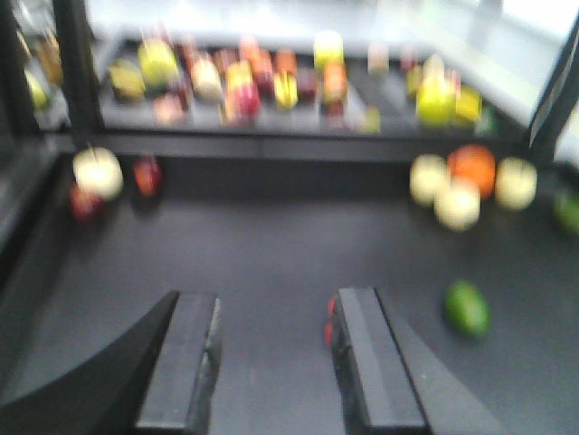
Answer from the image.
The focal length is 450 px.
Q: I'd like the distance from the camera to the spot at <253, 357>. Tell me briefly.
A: Approximately 584 mm.
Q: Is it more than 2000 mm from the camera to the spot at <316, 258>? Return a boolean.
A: false
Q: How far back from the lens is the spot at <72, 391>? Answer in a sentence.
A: Its depth is about 74 mm.
